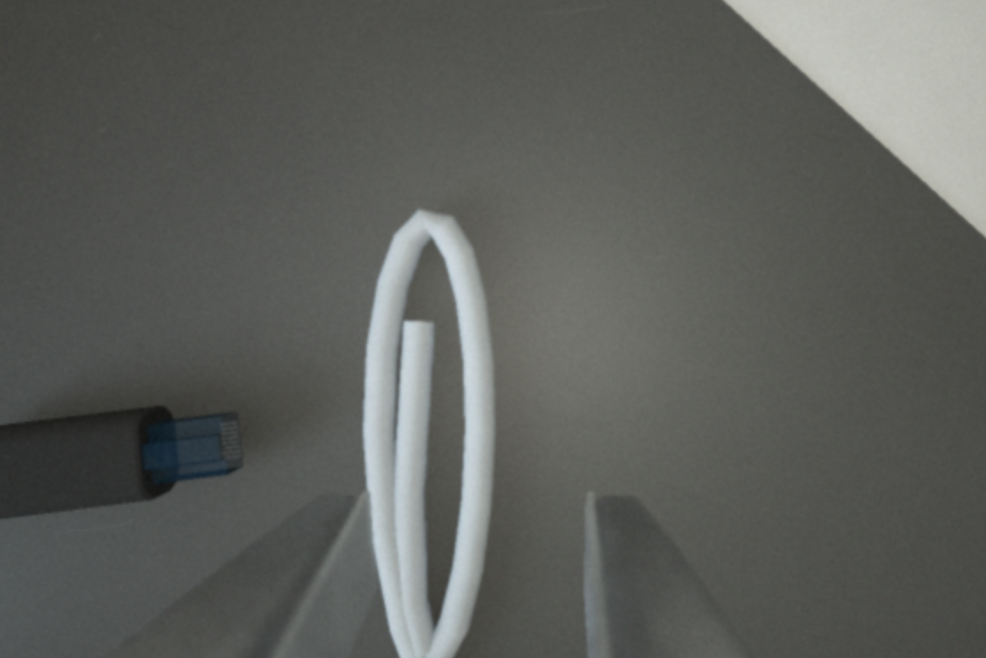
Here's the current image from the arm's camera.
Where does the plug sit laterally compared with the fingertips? left by 7.6 centimeters
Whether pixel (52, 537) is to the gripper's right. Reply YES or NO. NO
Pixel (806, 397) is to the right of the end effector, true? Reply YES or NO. YES
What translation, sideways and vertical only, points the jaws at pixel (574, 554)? right by 1.4 centimeters / down by 3.5 centimeters
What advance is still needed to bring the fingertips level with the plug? 3.7 centimeters
